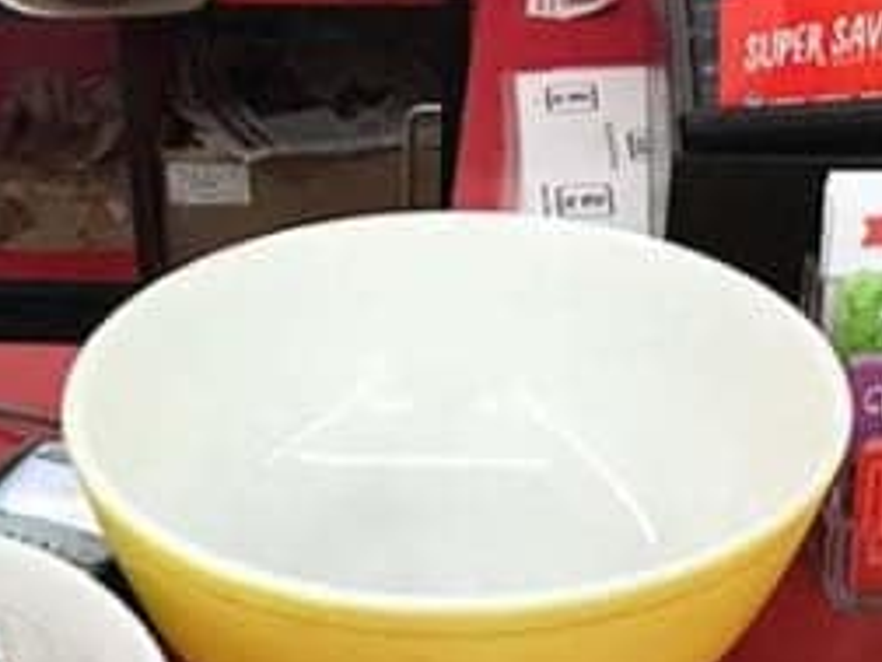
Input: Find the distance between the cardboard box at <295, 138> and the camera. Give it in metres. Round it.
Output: ~2.59 m
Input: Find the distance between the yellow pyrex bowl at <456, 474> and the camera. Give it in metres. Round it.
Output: ~1.25 m
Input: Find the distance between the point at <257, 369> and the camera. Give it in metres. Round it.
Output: ~1.25 m
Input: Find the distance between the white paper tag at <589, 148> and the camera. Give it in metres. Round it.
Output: ~1.61 m
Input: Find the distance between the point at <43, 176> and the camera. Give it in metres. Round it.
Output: ~2.76 m
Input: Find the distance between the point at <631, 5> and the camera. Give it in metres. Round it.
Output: ~1.79 m
